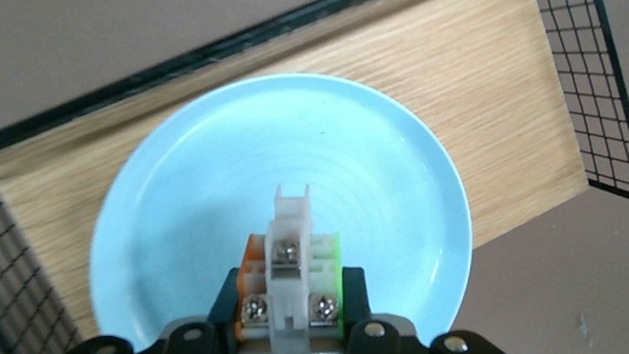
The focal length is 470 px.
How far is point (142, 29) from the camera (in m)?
0.366
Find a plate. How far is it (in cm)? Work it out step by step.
Location: (189, 197)
Edge pixels: (99, 214), (466, 206)
Size in pixels = sqrt((466 - 99)^2 + (214 - 206)^2) = 367 px
True size: about 17.7 cm
Depth = focal length * true size / size in pixels = 470 * 17.7 / 367 = 22.7 cm
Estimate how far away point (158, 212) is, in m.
0.218
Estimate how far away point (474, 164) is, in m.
0.263
